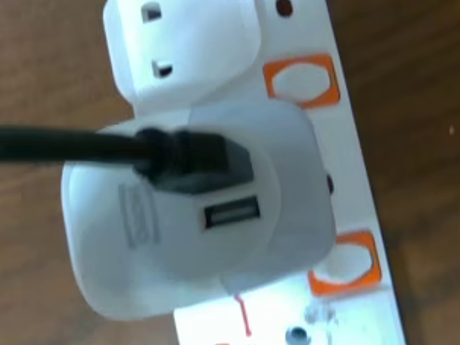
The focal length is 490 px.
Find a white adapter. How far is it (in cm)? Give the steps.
Position in the image: (170, 250)
Edges: (67, 233), (325, 179)
Size in pixels = √((325 − 67)² + (233 − 179)²) = 264 px
True size ≈ 6.5 cm
Depth = focal length × true size / size in pixels = 490 × 6.5 / 264 = 12.1 cm
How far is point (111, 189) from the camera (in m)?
0.121
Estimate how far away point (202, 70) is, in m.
0.147
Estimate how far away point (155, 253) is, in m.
0.118
